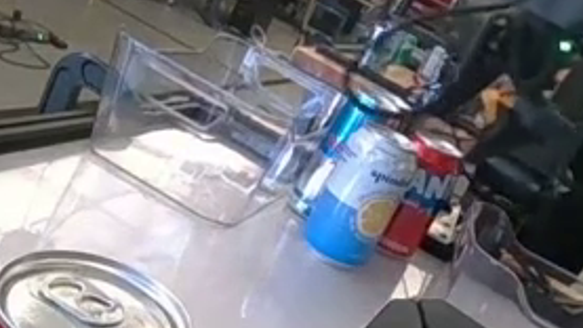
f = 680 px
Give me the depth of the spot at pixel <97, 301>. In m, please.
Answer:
0.194 m.
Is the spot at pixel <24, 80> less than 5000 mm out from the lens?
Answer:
Yes.
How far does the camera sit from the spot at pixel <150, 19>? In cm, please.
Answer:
417.9 cm.
